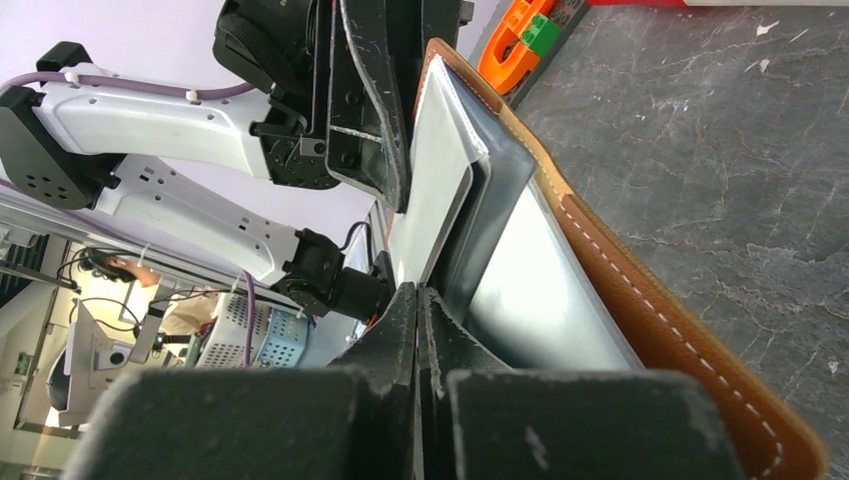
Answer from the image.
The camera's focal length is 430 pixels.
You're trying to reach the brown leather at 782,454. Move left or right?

right

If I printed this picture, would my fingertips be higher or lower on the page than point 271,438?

higher

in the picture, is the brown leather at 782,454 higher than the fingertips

no

